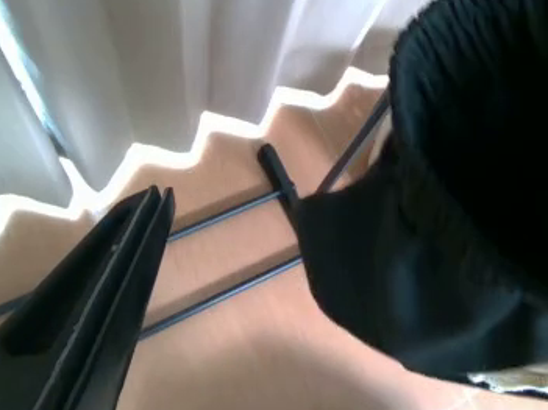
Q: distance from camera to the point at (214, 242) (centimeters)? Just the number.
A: 116.6
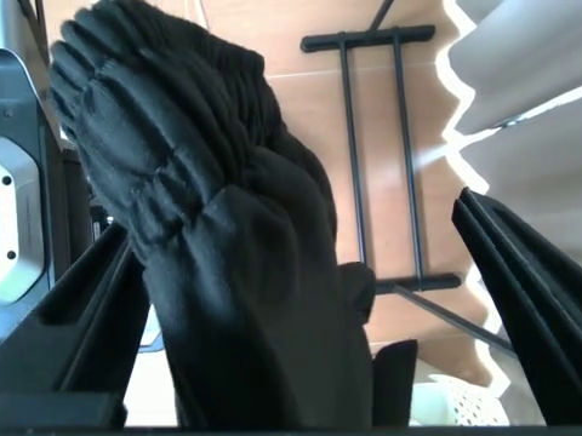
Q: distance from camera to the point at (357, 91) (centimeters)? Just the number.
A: 120.6
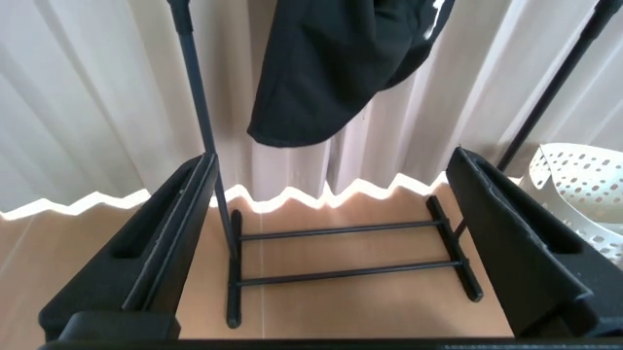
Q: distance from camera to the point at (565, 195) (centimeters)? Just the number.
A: 117.0
